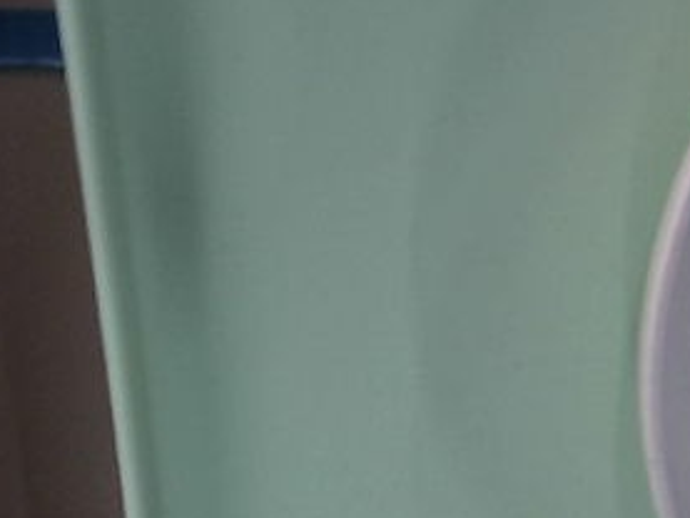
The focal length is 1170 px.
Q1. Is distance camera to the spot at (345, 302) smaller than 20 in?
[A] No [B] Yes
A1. [B]

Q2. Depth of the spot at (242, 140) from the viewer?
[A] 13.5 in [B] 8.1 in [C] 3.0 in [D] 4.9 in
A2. [B]

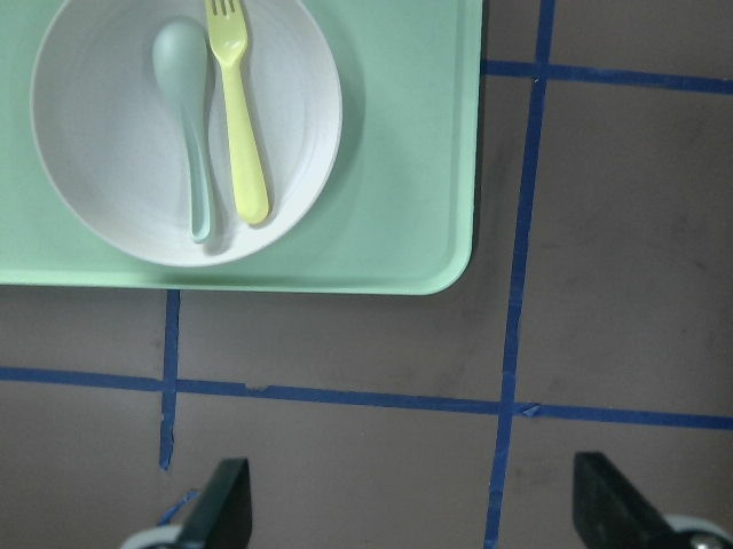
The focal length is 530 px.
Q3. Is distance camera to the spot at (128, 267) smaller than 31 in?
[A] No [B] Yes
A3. [B]

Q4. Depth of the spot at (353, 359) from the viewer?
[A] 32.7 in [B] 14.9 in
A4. [B]

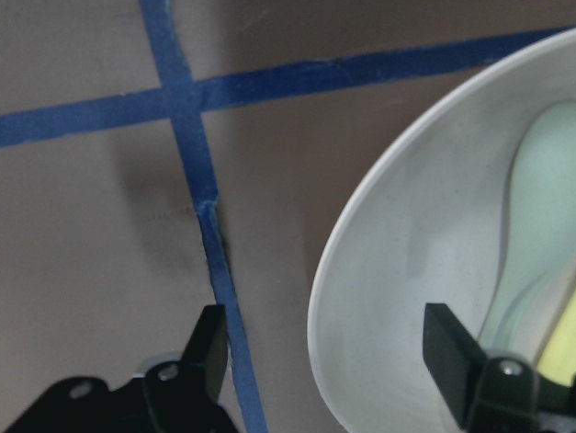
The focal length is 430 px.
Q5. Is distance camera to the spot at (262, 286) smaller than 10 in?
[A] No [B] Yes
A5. [B]

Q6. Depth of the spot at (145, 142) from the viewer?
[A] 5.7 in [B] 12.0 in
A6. [A]

